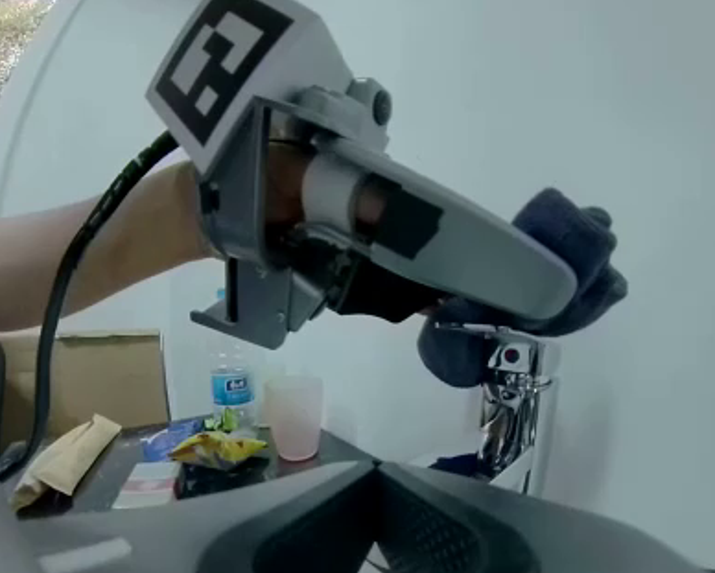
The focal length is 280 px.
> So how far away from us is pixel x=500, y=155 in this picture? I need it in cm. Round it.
About 25 centimeters.
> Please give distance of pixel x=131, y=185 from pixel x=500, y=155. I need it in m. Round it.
Approximately 0.29 meters.
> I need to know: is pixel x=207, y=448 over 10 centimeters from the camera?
Yes
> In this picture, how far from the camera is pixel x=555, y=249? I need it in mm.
It's 99 millimeters away.
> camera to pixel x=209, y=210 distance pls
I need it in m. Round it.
Looks like 0.11 meters.
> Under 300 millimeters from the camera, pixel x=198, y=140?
Yes
